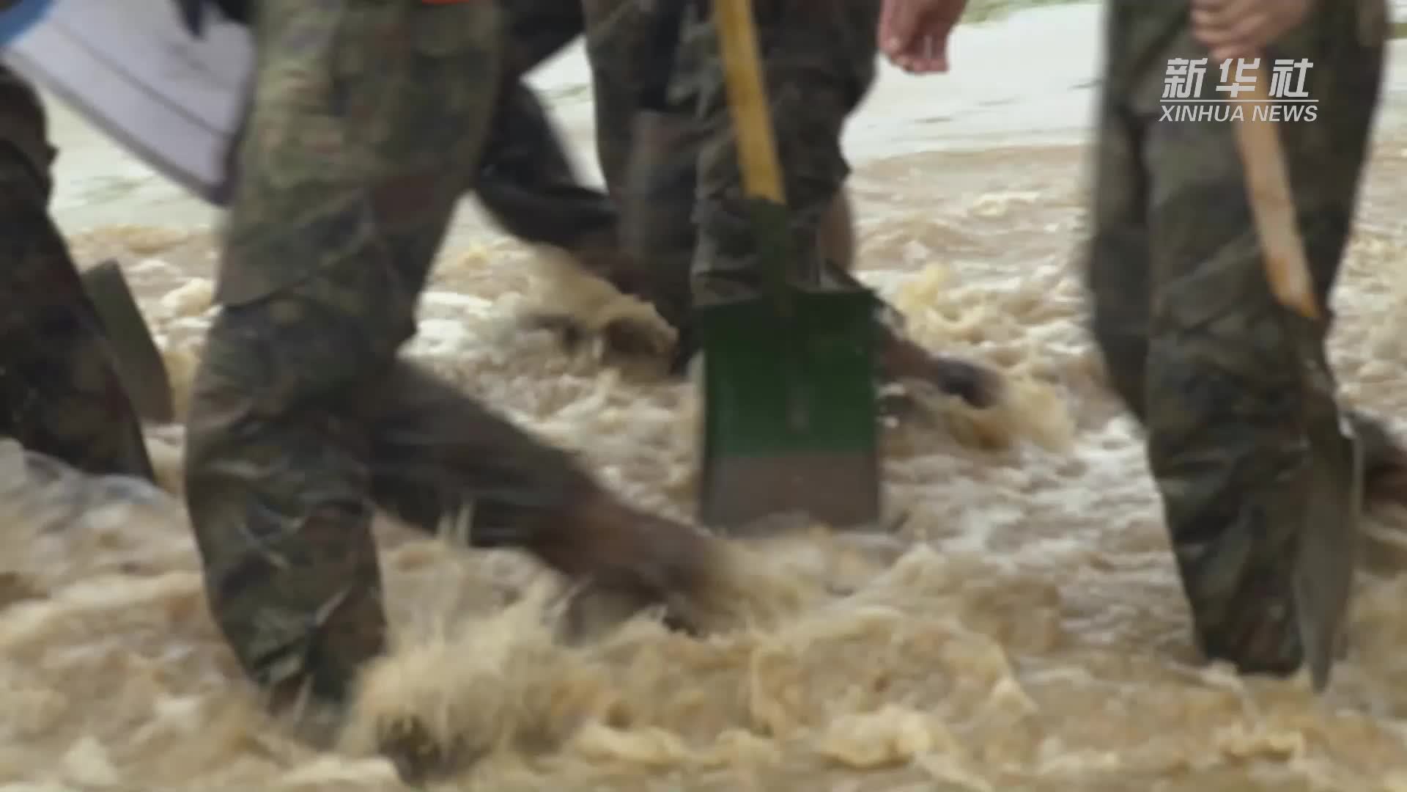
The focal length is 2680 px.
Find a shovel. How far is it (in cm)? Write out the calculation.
Position in the image: (1326, 434)
Endpoints: (1258, 79), (1326, 683)
Size in the image = √((1326 − 1258)² + (683 − 79)²) = 608 px
Real size ≈ 76.6 cm
Depth = focal length × real size / size in the image = 2680 × 76.6 / 608 = 337.6 cm
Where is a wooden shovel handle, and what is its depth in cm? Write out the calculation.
Position in the image: (1275, 209)
Endpoints: (1264, 59), (1301, 313)
Size in the image = √((1301 − 1264)² + (313 − 59)²) = 257 px
Real size ≈ 30.8 cm
Depth = focal length × real size / size in the image = 2680 × 30.8 / 257 = 321.2 cm
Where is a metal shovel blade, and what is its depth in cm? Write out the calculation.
Position in the image: (1330, 551)
Endpoints: (1316, 689), (1344, 422)
Size in the image = √((1344 − 1316)² + (689 − 422)²) = 268 px
Real size ≈ 34.0 cm
Depth = focal length × real size / size in the image = 2680 × 34.0 / 268 = 340.0 cm
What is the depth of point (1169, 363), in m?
3.34
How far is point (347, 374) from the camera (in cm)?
322.7
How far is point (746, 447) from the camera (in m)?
4.02
